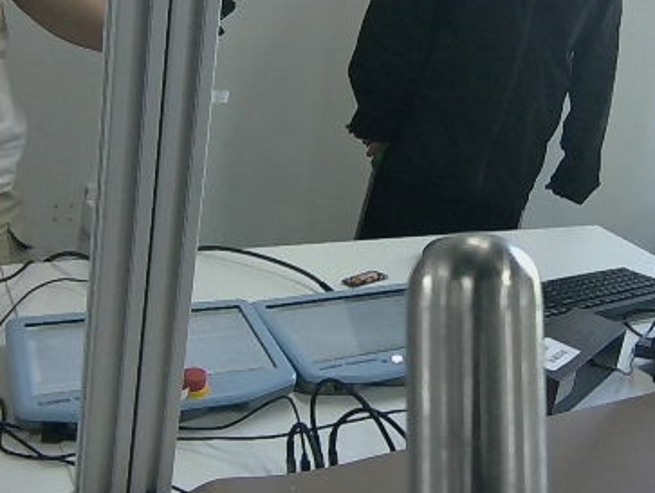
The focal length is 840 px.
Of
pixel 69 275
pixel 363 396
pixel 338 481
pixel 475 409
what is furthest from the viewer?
pixel 69 275

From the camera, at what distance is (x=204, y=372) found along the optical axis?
993 millimetres

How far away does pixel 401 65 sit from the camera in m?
1.561

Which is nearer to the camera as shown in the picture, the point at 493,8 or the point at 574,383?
the point at 574,383

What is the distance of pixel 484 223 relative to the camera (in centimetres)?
169.0

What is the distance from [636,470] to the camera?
816mm

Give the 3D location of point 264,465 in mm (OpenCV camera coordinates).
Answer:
(-63, 223, 887)

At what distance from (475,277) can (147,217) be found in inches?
17.34

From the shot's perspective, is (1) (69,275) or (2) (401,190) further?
(2) (401,190)

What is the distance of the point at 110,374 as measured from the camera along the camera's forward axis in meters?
0.576

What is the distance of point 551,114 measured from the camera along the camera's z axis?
1.646 m

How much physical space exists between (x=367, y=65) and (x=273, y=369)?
0.742 m

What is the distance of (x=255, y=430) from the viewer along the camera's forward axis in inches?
37.01

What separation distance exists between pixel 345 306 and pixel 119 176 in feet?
2.497

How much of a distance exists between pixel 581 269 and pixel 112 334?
1114 millimetres

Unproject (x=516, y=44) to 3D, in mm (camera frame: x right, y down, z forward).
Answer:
(355, -381, 1537)

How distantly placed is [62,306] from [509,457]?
1103mm

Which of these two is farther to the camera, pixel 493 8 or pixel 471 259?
pixel 493 8

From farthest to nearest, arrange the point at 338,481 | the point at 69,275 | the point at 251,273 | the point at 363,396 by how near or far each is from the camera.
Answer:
the point at 251,273
the point at 69,275
the point at 363,396
the point at 338,481

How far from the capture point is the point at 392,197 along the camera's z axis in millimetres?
1688

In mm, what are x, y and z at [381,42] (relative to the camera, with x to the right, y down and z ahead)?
(101, -384, 1560)

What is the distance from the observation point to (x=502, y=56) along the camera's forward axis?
5.043ft
